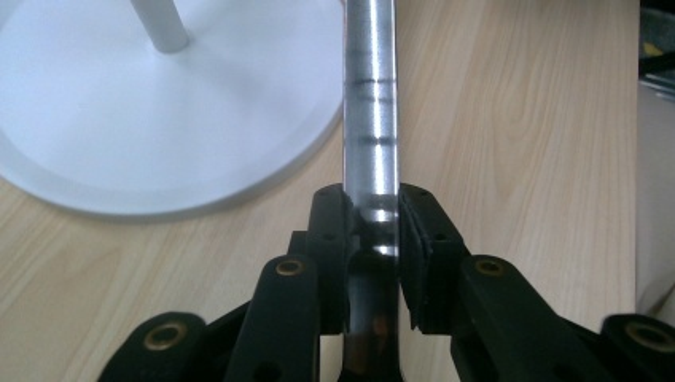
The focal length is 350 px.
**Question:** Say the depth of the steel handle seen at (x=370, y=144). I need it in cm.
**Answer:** Estimated at 9.1 cm.

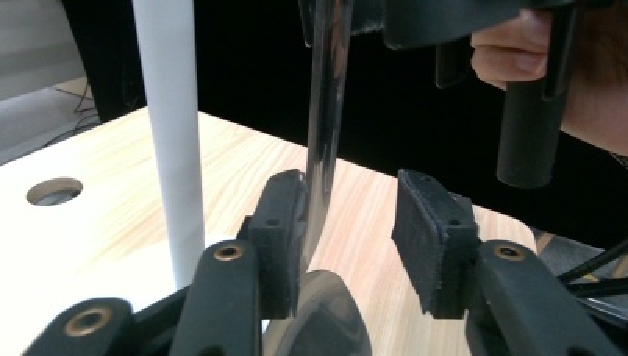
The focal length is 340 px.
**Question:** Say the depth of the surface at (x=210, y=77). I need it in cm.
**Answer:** Estimated at 100.3 cm.

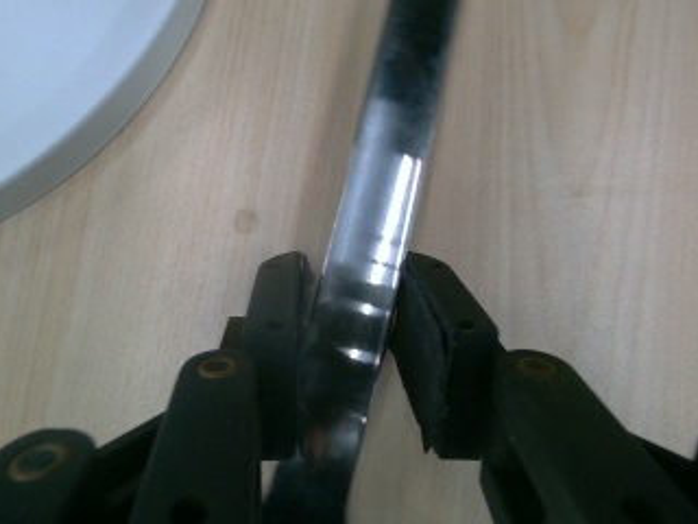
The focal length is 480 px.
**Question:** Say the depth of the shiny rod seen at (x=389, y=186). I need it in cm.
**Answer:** Estimated at 9.1 cm.

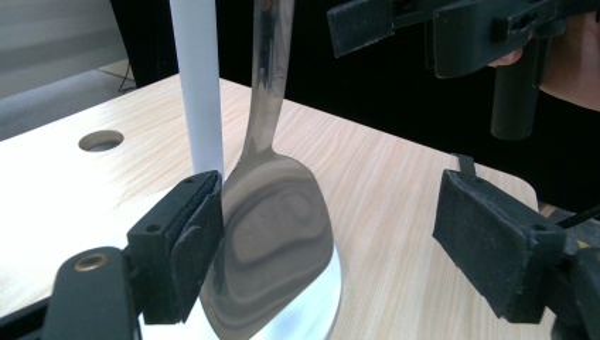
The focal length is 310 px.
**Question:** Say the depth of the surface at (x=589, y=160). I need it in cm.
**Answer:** Estimated at 90.3 cm.

